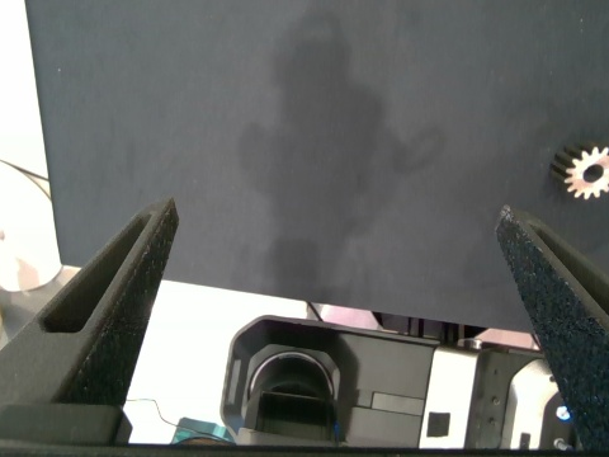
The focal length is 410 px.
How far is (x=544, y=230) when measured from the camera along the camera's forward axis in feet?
0.359

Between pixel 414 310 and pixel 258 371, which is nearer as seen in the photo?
pixel 414 310

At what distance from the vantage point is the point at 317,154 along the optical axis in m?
0.349

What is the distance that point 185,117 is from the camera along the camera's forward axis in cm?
34.0

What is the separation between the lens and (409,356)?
0.469m

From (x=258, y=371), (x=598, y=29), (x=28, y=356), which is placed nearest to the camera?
(x=28, y=356)

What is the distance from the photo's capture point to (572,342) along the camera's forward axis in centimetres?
8.9

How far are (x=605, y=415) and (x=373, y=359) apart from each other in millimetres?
405

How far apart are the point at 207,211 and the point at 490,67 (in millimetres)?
262

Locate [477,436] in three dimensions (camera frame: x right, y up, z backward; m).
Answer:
(0.211, -0.253, -0.499)

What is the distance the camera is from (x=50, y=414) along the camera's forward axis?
0.060 metres

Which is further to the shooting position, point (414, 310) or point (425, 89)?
point (414, 310)

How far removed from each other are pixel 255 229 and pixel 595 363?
0.316 meters

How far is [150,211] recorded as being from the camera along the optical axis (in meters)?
0.116

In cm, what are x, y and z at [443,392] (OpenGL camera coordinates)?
(15.9, -18.8, -46.9)

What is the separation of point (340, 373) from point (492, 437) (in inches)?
8.30

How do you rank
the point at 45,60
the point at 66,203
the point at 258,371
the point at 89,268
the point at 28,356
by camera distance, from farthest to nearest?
the point at 258,371 > the point at 66,203 > the point at 45,60 > the point at 89,268 > the point at 28,356

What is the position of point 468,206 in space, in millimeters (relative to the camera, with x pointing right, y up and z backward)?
(144, 19, -361)

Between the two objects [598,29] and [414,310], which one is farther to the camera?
[414,310]

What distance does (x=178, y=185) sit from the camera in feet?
1.198

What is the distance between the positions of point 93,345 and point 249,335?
402mm

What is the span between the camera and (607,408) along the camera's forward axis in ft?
0.259

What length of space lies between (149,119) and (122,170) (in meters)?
0.054
